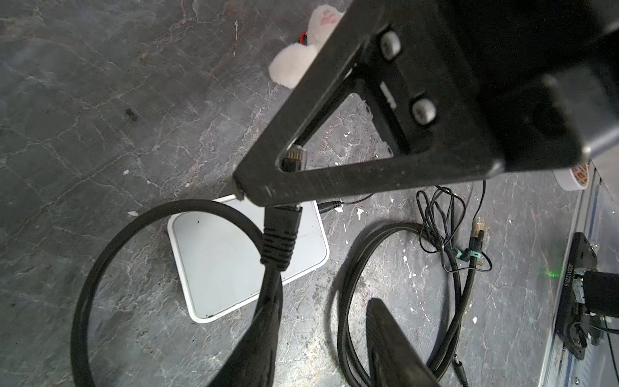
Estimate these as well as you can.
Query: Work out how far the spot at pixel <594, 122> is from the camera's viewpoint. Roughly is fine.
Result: It's 4 centimeters away.
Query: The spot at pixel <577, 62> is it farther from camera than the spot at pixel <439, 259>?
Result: nope
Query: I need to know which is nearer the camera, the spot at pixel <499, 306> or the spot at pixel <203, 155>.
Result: The spot at pixel <203, 155> sits closer.
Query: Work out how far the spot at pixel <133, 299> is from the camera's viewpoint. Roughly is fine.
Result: 16 centimeters from the camera.
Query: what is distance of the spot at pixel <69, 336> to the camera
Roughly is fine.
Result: Close to 15 centimeters.
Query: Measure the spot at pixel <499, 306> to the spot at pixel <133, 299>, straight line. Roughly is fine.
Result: It's about 40 centimeters.
